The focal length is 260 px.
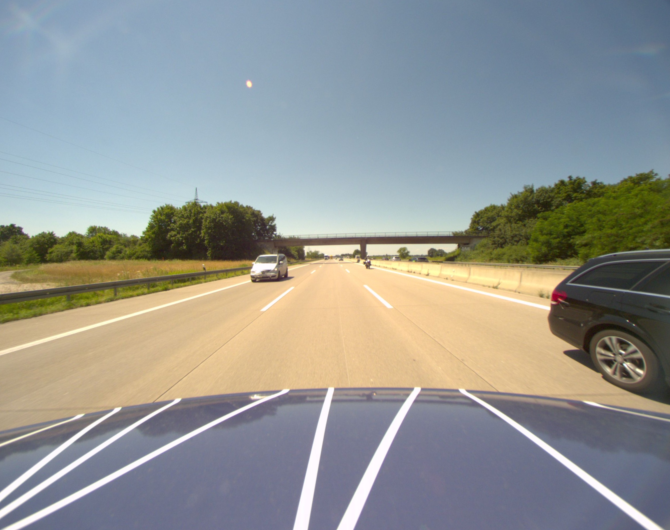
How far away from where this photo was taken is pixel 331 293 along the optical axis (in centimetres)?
1154

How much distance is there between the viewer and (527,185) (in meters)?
52.4

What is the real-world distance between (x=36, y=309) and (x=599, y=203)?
4727 cm

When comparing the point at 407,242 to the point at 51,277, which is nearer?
the point at 51,277

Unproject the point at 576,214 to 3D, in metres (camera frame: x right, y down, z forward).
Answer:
(33.13, -6.98, 35.47)

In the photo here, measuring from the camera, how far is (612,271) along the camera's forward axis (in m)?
3.79

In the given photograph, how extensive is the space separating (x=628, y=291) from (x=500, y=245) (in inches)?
2116

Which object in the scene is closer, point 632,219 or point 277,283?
point 277,283

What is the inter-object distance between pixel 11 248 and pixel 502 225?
10632cm

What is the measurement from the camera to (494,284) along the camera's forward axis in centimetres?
509

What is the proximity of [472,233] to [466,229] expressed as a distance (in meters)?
2.17

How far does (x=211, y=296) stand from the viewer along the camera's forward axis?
11.6 meters

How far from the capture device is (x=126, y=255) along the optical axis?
2740 inches

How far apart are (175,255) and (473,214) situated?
8349 centimetres

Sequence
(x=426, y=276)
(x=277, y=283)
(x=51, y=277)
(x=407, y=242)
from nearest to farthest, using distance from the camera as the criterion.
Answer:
(x=277, y=283) < (x=426, y=276) < (x=51, y=277) < (x=407, y=242)

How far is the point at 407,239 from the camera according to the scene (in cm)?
6396

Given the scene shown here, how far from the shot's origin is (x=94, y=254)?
76.7 m

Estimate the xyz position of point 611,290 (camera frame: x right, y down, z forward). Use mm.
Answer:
(4181, 383, 3942)

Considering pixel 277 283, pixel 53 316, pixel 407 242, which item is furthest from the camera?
pixel 407 242

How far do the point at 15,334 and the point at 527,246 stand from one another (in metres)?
54.1

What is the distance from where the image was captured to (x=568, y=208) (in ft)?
129

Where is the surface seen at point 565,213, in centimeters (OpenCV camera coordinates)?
(3466, -766, 3884)
